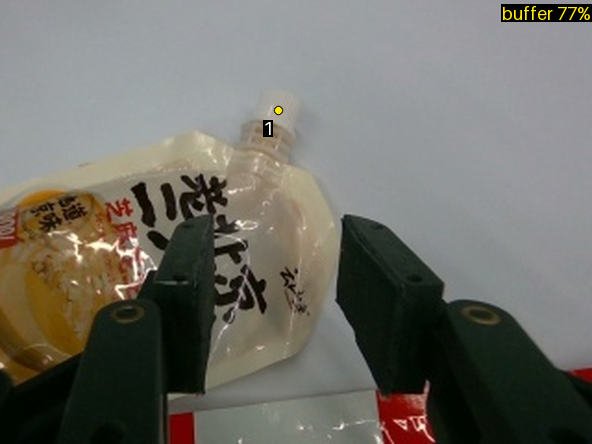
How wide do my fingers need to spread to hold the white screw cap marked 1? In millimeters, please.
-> 16 millimetres.
